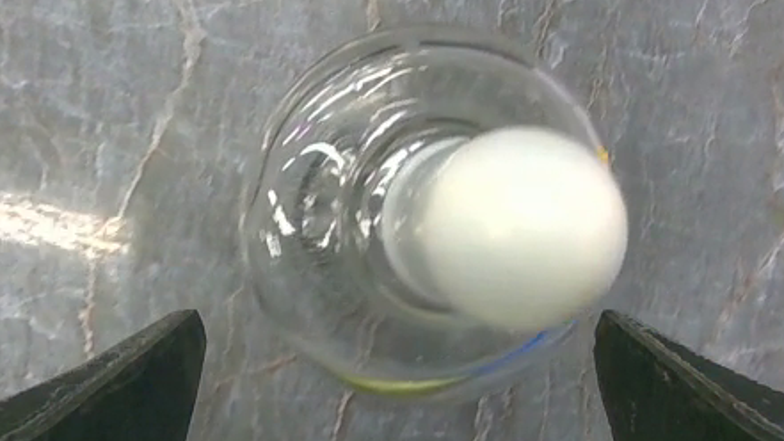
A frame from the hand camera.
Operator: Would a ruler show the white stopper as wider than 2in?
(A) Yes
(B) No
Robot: B
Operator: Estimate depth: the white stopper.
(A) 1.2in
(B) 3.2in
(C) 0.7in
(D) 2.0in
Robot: B
